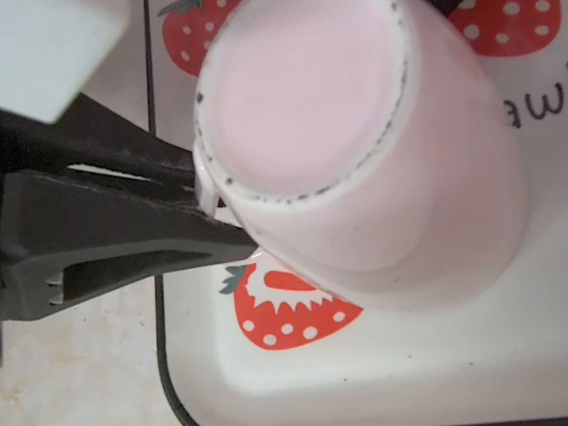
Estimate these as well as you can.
Can you see whether the surface at <416, 118> or the surface at <562, 349> is farther from the camera?
The surface at <562, 349>.
What's the camera's distance to the surface at <468, 316>?
About 0.189 metres.
Between the surface at <55, 94> and the surface at <312, 234>, which is at greater depth?
The surface at <312, 234>.
what's the real distance the surface at <562, 349> to the surface at <416, 118>
About 0.108 metres.
distance from the surface at <55, 94> to the surface at <543, 325>?
About 0.163 metres.
From the camera's point of view, is the surface at <543, 325> more than 0.086 metres away? (Y/N)
Y.
How far is the surface at <338, 311> from where the picture was taken?
About 0.213 metres.
Compute the norm of the vector from the surface at <338, 311> to the surface at <312, 234>.
About 0.103 metres.
